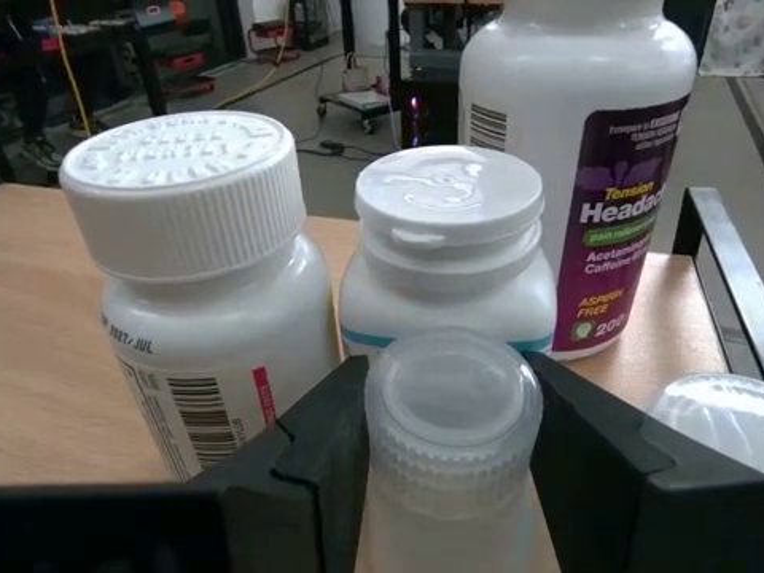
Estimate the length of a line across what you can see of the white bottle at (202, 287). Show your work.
Real size ≈ 4.6 cm
Opposite edges: (102, 317), (320, 254)
Apparent size = √((320 − 102)² + (317 − 254)²) = 227 px
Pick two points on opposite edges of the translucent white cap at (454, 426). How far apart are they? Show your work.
Real size ≈ 3.4 cm
Opposite edges: (454, 328), (454, 518)
Apparent size = 518 − 328 = 190 px
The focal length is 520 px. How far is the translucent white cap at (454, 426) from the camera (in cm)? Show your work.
Distance = focal length × real size / apparent size = 520 × 3.4 / 190 = 9.3 cm
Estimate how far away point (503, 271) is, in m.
0.102
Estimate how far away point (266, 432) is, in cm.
7.1
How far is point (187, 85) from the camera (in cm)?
370.2
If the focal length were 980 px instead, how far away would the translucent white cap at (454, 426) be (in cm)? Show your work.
Distance = focal length × real size / apparent size = 980 × 3.4 / 190 = 17.5 cm
